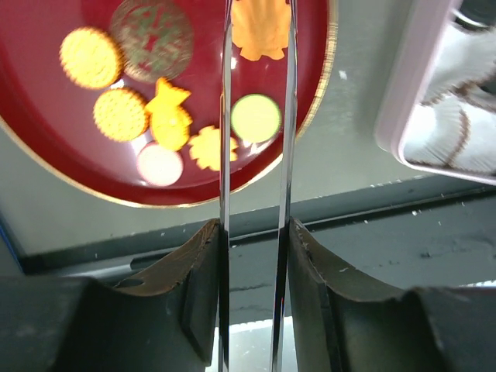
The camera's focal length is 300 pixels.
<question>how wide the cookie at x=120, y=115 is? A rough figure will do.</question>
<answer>50 mm</answer>
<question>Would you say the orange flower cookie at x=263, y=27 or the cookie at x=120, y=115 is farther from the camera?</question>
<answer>the cookie</answer>
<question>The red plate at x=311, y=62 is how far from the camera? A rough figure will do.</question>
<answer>261 mm</answer>
